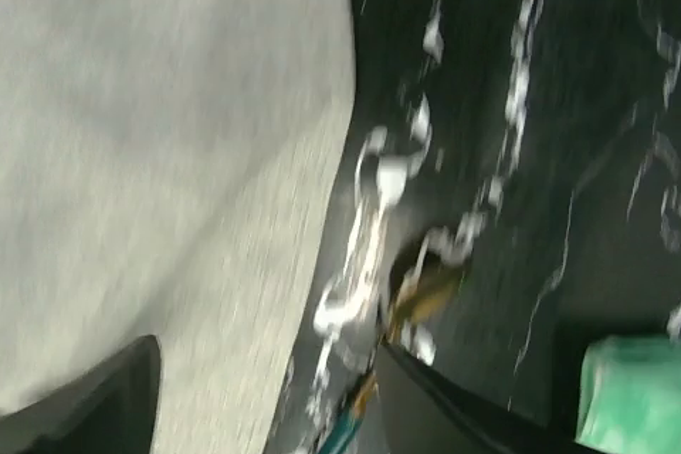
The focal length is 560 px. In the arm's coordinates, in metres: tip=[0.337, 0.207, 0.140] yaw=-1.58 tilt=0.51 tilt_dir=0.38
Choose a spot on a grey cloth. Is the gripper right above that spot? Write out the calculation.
Grey cloth: at (117, 112)
Going straight down, the gripper lands at: (321, 219)
Gap right in the picture: about -0.094 m
Gap up in the picture: about 0.049 m
Picture right, in the arm's axes = (cos(yaw), sin(yaw)) = (cos(-1.58), sin(-1.58)) = (-0.009, -1.000)
Picture up, in the arm's axes = (-sin(yaw), cos(yaw)) = (1.000, -0.009)
Move = gap right * picture right + gap up * picture up = -0.094 * (-0.009, -1.000) + 0.049 * (1.000, -0.009) = (0.050, 0.094) m
Goal = tip + move = (0.337, 0.207) + (0.050, 0.094) = (0.387, 0.301) m
Length of the move = sqrt(0.050^2 + 0.094^2) = 0.106 m
Lined up (within 0.02 m)? 0.106 >= 0.02, so no
